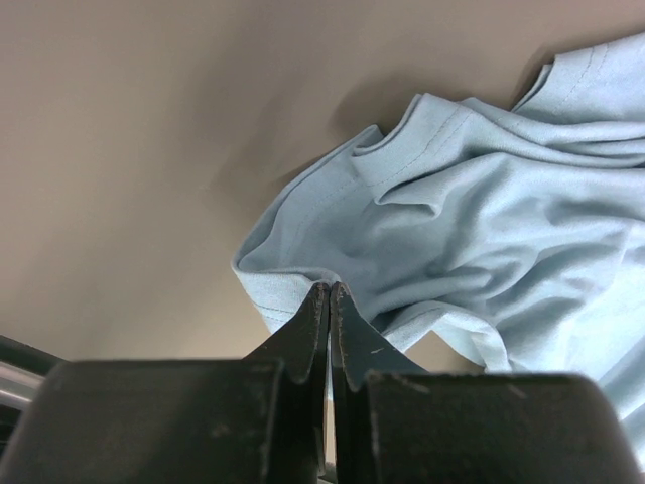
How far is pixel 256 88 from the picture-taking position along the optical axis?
0.19 metres

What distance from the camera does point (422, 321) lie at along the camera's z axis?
0.23m

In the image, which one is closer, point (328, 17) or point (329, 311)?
point (329, 311)

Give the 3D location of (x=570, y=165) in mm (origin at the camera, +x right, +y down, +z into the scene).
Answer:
(129, -41, 207)

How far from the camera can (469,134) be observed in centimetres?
19.3

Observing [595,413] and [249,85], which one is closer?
[595,413]

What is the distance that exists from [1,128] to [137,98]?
63mm

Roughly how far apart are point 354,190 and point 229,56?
8.8 centimetres

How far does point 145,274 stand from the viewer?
0.22 metres

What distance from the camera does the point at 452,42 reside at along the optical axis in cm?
19.3

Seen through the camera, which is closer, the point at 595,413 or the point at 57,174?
the point at 595,413

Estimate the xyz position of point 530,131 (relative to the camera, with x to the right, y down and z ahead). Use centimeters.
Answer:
(10.3, -5.6, 19.8)

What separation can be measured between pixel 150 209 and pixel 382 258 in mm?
131

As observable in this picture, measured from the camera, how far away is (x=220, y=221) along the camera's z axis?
0.21 m

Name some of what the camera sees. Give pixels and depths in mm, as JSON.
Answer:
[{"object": "stitched hem", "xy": [287, 288], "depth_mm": 170}]

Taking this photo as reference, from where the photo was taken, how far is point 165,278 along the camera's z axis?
0.23 metres

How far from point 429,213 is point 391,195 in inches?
0.95

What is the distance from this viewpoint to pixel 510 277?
24.2 centimetres
